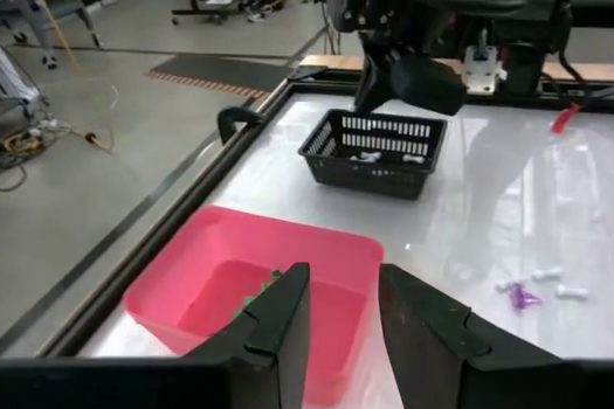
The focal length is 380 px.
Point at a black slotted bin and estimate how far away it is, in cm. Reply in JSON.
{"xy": [347, 134], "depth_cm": 51.7}
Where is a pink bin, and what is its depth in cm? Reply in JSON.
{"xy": [220, 256], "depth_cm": 39.3}
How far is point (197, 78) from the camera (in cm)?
290.4
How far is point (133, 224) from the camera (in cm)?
173.9
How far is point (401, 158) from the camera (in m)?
0.49
